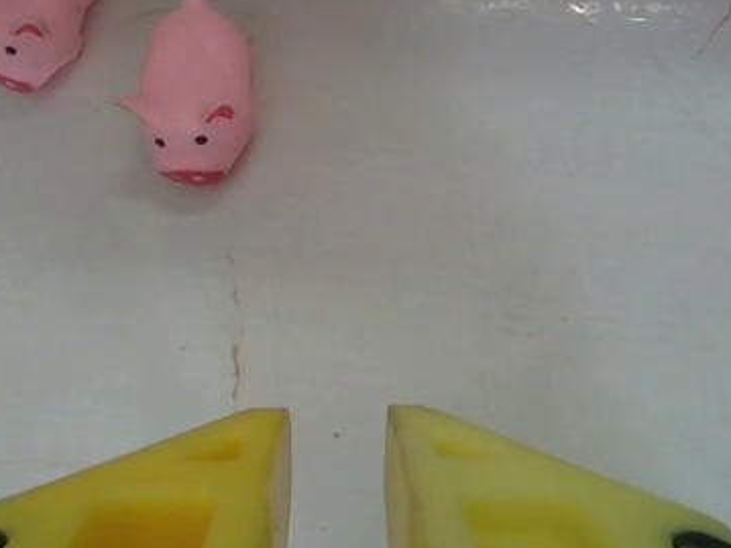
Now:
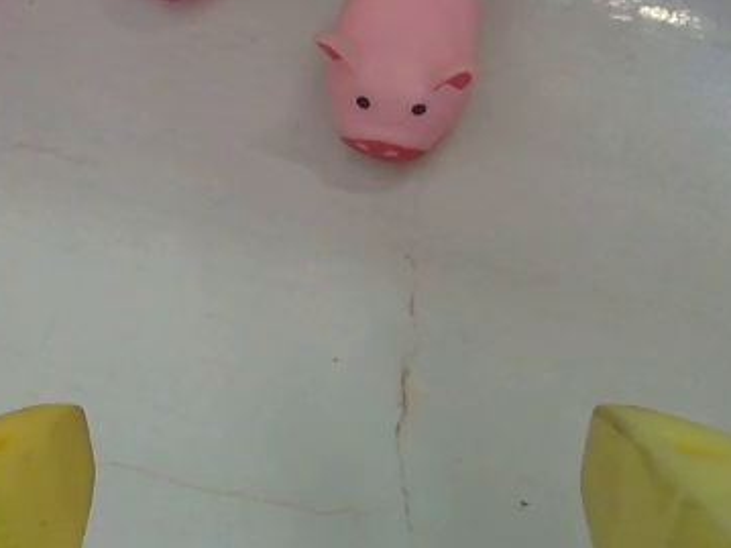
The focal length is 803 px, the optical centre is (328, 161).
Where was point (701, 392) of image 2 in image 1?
[465, 322]
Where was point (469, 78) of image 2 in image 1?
[230, 109]
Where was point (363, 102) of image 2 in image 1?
[160, 143]
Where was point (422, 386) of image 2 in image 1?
[249, 356]
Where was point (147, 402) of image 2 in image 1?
[44, 407]
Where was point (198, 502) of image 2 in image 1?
hidden
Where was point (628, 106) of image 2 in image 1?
[385, 107]
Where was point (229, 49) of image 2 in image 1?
[79, 122]
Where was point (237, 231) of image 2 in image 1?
[98, 261]
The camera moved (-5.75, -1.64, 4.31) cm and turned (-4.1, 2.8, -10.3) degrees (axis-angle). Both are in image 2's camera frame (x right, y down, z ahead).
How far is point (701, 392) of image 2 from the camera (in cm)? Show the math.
Match in image 1: (465, 322)
Lens distortion: small
Corrected for the turn = (465, 322) rotated by (4.1, -2.8, 10.3) degrees = (398, 280)
Shift in x = 398 - 701 = -303 px
Pixels from centre = 398 - 328 = 70 px
Depth = (focal length * move right - pixels from centre * move ahead) / shift = (803 * (-5.75) - 70 * 4.31) / (-303) = (-4617.25 - 301.7) / (-303) = -4918.95 / (-303) = 16.2 cm
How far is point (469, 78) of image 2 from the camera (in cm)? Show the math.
Match in image 1: (230, 109)
Lens distortion: small
Corrected for the turn = (230, 109) rotated by (4.1, -2.8, 10.3) degrees = (205, 30)
Shift in x = 205 - 469 = -264 px
Pixels from centre = 205 - 328 = -123 px
Depth = (focal length * move right - pixels from centre * move ahead) / shift = (803 * (-5.75) - (-123) * 4.31) / (-264) = (-4617.25 - (-530.13)) / (-264) = -4087.12 / (-264) = 15.5 cm
